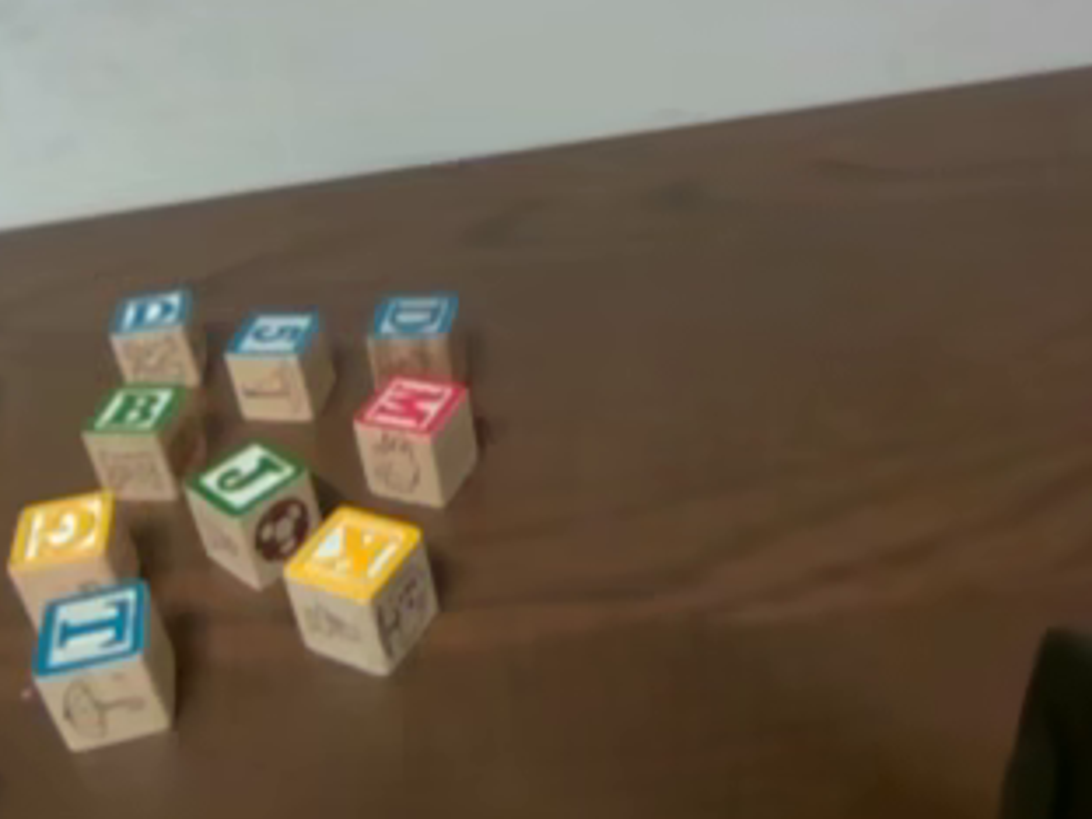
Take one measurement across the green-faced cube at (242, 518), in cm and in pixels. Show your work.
Real size ≈ 3.9 cm
Opposite edges: (215, 557), (286, 458)
Size in the image = √((286 - 215)² + (557 - 458)²) = 122 px
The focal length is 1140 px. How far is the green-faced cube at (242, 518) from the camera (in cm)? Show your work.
Distance = focal length · real size / size in the image = 1140 · 3.9 / 122 = 36.4 cm
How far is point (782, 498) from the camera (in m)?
0.354
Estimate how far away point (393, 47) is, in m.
0.592
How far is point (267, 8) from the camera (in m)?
0.581
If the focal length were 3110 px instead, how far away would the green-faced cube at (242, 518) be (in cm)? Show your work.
Distance = focal length · real size / size in the image = 3110 · 3.9 / 122 = 99.4 cm
